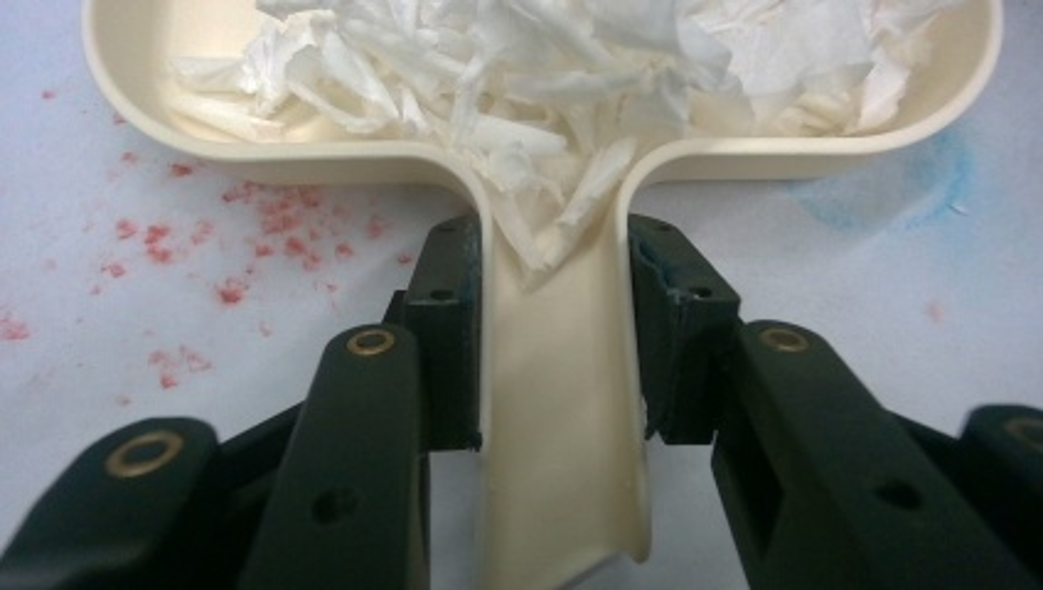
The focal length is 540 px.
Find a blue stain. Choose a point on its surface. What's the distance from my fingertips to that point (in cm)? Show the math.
Where the fingertips would meet: at (545, 272), depth ≈ 10.8 cm
Blue stain: at (904, 192), depth ≈ 11.7 cm
Forward = object depth - fingertip depth = 11.7 - 10.8 = 0.9 cm
Right of the fingertips ≈ 8.0 cm
Down from the fingertips ≈ -1.8 cm
Distance = √(forward² + right² + down²) = √(0.9² + 8.0² + (-1.8)²) = 8.2 cm
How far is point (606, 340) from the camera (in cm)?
10.1
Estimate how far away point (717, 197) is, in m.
0.117
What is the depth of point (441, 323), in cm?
7.3
